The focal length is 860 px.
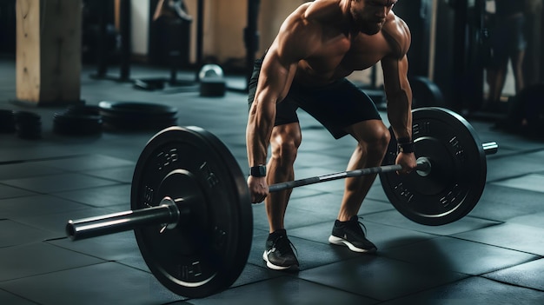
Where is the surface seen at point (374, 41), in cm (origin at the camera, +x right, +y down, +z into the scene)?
(34, -37, 284)

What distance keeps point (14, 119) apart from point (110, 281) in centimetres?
335

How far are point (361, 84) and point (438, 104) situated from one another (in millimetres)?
2494

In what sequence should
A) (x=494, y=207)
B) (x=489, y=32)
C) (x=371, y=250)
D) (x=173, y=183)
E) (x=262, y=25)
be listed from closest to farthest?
(x=173, y=183)
(x=371, y=250)
(x=494, y=207)
(x=489, y=32)
(x=262, y=25)

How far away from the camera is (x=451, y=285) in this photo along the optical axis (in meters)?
2.77

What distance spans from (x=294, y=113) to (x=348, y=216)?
493 millimetres

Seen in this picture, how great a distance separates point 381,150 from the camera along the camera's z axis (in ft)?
10.1

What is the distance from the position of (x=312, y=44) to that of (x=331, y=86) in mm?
332

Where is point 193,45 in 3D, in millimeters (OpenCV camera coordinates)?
(-1060, -1440, 11523)

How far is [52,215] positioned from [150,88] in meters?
5.35

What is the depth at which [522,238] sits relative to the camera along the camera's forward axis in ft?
11.2

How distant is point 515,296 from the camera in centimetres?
264

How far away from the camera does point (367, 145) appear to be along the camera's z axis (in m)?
3.06

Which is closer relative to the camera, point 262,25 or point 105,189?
point 105,189

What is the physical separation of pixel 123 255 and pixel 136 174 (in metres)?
0.48

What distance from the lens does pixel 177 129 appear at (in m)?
2.49

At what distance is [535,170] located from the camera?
5039mm

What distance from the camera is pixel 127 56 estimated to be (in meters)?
9.44

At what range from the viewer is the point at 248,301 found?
255 centimetres

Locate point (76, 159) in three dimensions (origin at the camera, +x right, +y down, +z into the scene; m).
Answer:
(-1.14, 0.04, 4.97)

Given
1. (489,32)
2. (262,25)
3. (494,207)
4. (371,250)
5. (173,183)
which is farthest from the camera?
(262,25)

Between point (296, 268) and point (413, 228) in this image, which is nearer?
point (296, 268)
